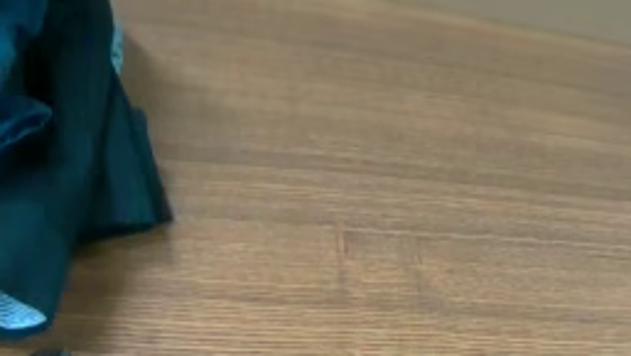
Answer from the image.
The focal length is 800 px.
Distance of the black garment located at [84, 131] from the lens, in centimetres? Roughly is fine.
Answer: ~32 centimetres
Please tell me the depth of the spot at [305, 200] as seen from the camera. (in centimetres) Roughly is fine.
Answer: ~40 centimetres
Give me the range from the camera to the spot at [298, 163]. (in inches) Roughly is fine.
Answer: ~17 inches
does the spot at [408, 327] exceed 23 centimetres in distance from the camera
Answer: yes
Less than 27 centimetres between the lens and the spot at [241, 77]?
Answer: no
